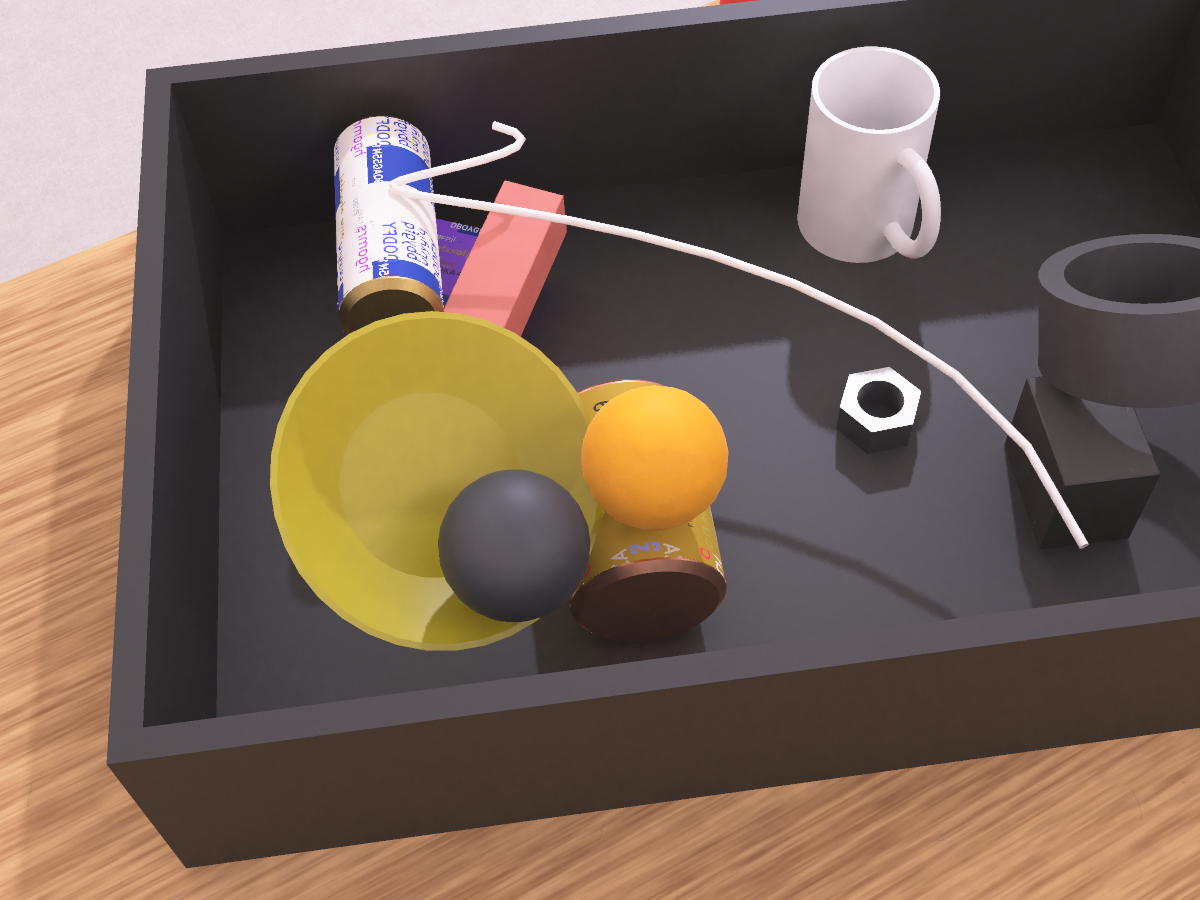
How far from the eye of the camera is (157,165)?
767 millimetres

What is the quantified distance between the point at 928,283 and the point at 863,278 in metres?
0.037

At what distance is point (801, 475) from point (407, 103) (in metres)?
0.299

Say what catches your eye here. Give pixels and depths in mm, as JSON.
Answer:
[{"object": "block", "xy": [510, 260], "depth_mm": 793}, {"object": "can", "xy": [383, 224], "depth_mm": 767}]

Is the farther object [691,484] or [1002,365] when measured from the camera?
[1002,365]

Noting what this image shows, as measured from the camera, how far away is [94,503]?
31.33 inches

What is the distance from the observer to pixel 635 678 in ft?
1.958

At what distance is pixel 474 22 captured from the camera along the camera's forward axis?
2202 mm

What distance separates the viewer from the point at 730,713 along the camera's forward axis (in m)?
0.622

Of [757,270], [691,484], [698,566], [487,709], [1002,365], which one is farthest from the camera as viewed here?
[1002,365]

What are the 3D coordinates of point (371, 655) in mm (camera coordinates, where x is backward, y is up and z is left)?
(-737, -101, 112)

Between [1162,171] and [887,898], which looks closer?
[887,898]

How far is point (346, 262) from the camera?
2.504 ft

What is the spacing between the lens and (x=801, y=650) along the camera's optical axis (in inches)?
23.69

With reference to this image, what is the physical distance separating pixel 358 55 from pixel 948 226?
0.352 m

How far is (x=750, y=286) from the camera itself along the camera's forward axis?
0.862 m

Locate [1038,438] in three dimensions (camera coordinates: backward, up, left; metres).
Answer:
(-0.739, 0.006, -0.215)

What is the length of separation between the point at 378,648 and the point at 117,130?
5.139 ft
